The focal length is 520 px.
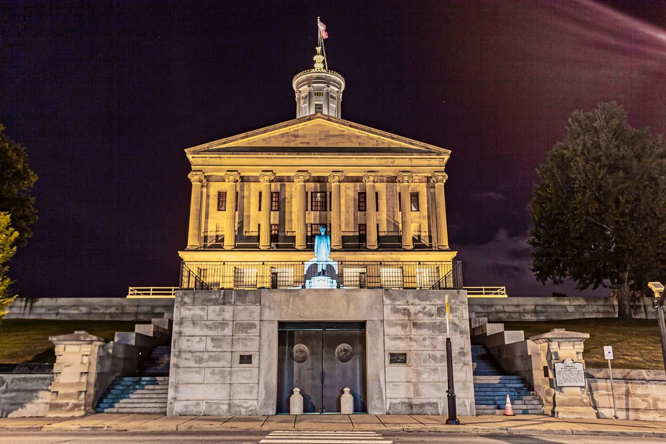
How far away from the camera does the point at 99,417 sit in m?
18.2

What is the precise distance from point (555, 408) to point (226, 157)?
41.9m

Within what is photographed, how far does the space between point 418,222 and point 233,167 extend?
20.0 metres

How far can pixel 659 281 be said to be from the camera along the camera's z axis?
3350 centimetres

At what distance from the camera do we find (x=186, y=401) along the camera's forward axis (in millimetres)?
19062

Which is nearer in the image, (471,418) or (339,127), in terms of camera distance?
(471,418)

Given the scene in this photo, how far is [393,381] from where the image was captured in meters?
19.4

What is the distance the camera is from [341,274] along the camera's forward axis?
22.8 m

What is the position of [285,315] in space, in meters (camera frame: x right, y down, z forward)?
(-1.83, 3.58, 19.94)

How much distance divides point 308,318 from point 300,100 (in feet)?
199

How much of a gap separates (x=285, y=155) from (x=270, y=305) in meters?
34.7

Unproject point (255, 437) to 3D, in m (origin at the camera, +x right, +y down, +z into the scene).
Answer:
(-2.09, 5.81, 14.02)

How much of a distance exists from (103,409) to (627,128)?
34.2 metres

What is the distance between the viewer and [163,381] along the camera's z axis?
2127cm

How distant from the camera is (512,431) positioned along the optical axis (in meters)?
15.6

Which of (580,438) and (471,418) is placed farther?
(471,418)

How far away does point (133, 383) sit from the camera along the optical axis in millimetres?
21078

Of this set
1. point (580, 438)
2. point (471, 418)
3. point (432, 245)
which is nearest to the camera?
point (580, 438)

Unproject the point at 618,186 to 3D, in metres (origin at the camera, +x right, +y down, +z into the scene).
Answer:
(17.53, -2.19, 31.97)

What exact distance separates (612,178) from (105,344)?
2968 cm

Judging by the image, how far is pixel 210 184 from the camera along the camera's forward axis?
54500 mm

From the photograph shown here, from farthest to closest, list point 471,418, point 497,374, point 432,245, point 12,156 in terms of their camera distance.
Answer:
1. point 432,245
2. point 12,156
3. point 497,374
4. point 471,418

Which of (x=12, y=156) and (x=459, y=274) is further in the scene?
(x=12, y=156)
